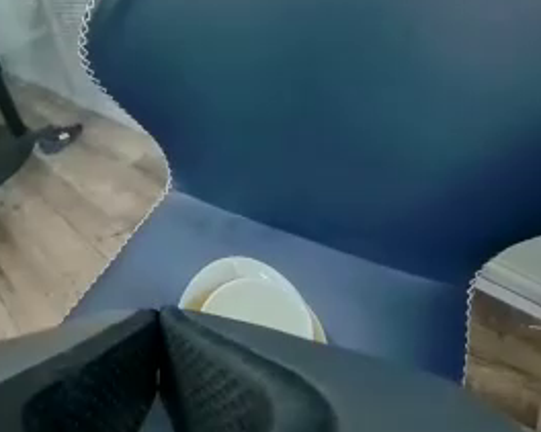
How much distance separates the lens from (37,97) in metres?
1.35

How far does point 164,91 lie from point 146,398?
0.26 metres

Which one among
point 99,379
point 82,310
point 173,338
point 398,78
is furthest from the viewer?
point 82,310

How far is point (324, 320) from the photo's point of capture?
0.33m

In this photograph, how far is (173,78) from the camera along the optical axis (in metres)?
0.26

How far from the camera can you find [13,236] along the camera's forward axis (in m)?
0.80

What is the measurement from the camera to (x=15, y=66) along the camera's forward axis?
143.5 centimetres

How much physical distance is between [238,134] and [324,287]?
184 millimetres

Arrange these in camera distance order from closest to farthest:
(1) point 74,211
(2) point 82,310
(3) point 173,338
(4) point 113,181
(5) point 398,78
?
(3) point 173,338, (5) point 398,78, (2) point 82,310, (1) point 74,211, (4) point 113,181

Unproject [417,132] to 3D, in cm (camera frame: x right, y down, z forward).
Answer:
(11.9, -6.2, 24.9)

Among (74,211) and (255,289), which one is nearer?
(255,289)

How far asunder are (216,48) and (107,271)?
0.27 metres

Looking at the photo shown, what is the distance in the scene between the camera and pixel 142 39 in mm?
232

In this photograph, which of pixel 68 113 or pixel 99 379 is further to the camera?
pixel 68 113

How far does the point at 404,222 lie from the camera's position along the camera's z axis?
312mm

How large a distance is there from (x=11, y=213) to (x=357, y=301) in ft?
3.67

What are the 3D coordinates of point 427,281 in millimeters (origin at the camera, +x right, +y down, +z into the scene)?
(173, 74, 356)

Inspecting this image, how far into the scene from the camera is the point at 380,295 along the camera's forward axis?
1.137ft

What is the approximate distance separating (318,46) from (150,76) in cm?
15.5

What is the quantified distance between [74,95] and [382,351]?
165.9 cm

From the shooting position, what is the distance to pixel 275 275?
1.089 ft

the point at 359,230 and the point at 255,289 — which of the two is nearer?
the point at 255,289

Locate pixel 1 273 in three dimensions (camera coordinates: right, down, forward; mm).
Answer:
(-784, 216, 715)
